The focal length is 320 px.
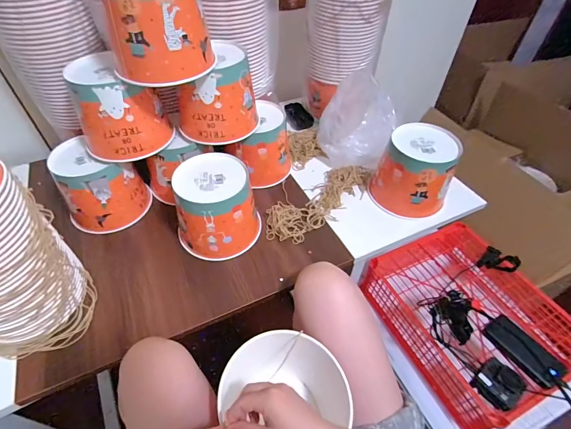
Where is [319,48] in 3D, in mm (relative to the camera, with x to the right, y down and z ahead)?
(76, -383, 746)

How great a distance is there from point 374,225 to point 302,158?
23.7 centimetres

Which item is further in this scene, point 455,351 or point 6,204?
point 455,351

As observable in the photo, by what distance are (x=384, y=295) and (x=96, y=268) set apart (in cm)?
74.2

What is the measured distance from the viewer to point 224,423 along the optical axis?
13.95 inches

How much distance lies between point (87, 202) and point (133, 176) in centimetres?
9.5

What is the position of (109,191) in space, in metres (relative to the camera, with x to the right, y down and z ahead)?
(-0.327, -0.043, 0.586)

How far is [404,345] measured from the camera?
0.928 meters

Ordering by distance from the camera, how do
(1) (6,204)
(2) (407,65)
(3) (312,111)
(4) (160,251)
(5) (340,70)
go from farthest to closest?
(2) (407,65) → (3) (312,111) → (5) (340,70) → (4) (160,251) → (1) (6,204)

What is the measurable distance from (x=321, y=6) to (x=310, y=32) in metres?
0.062

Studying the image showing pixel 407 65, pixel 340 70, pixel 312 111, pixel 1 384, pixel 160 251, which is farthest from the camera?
pixel 407 65

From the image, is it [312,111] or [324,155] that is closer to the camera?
[324,155]

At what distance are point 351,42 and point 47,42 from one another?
0.585 metres

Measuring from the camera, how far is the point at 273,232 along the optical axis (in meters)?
0.638

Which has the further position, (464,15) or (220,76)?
(464,15)

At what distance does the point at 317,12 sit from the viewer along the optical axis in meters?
0.706

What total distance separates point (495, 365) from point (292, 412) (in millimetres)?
591

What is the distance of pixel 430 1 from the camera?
4.056 ft

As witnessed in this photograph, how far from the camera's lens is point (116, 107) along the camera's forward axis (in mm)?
513

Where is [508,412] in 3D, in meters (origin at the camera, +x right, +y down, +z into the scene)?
(0.479, 0.426, 0.710)

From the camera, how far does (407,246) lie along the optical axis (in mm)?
988

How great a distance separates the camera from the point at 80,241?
61.4 cm

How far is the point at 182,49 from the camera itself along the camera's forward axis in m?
0.465
